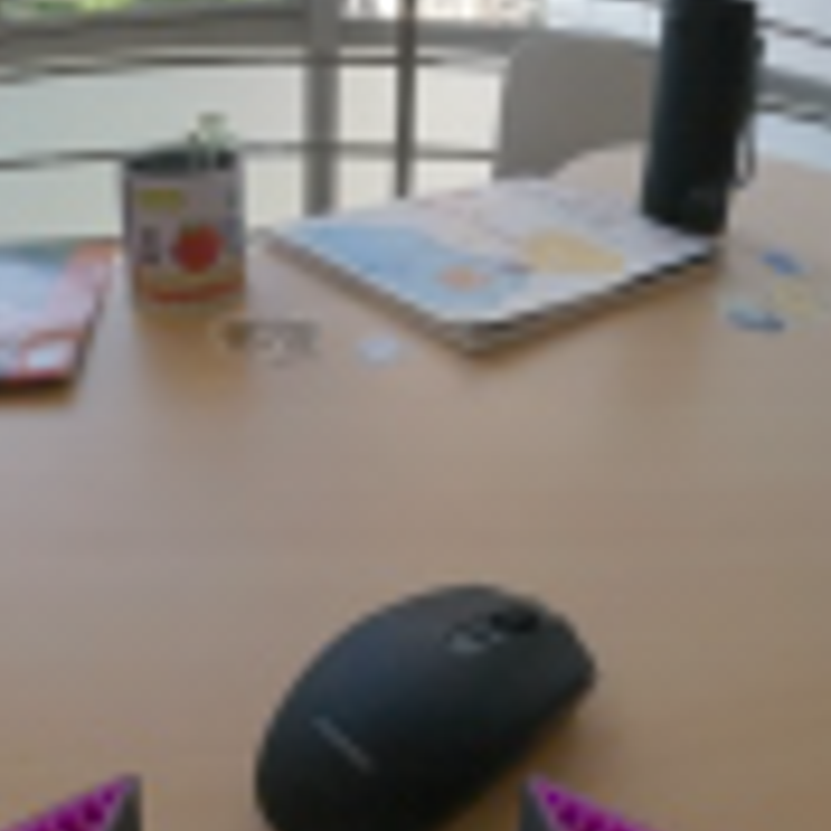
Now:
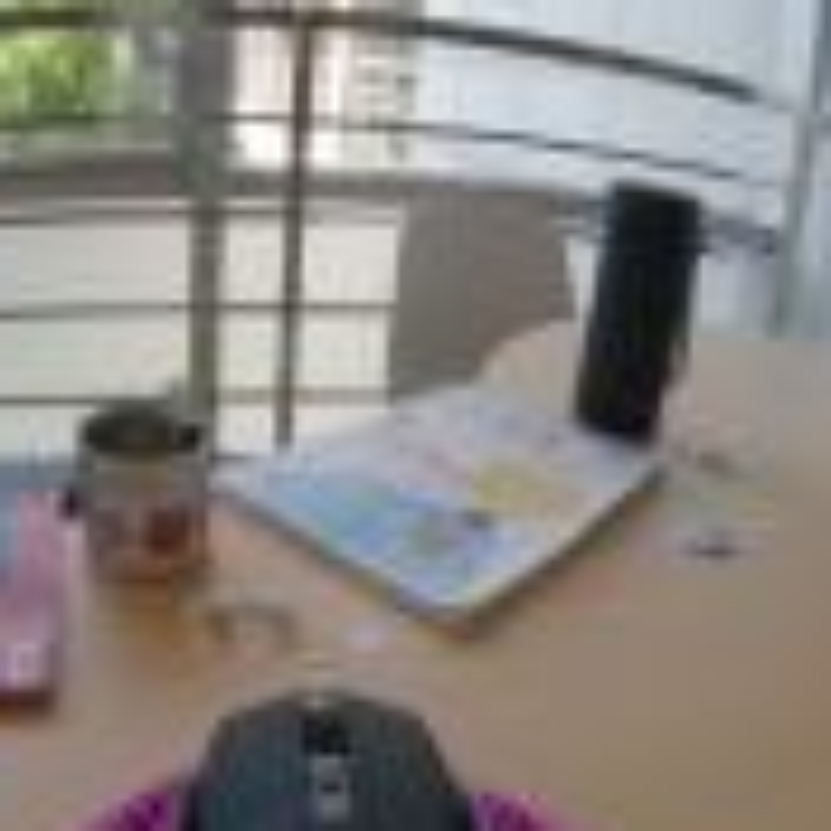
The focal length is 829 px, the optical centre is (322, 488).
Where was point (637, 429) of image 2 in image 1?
[701, 226]
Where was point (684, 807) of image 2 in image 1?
[676, 517]
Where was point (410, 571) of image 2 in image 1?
[436, 300]
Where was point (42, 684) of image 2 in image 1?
[60, 370]
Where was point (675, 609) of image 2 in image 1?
[706, 360]
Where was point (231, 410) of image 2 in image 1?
hidden
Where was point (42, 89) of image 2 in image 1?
out of view
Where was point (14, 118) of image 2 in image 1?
out of view
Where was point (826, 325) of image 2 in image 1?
out of view
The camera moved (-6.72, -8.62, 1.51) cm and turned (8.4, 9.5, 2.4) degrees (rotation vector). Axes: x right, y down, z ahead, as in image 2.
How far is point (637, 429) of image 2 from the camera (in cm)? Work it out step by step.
In image 1: (701, 226)
Lens distortion: too large to triangulate
Depth by eye ≈ 66.7 cm
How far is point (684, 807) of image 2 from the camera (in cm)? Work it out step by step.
In image 1: (676, 517)
Lens distortion: too large to triangulate
Depth by eye ≈ 32.5 cm
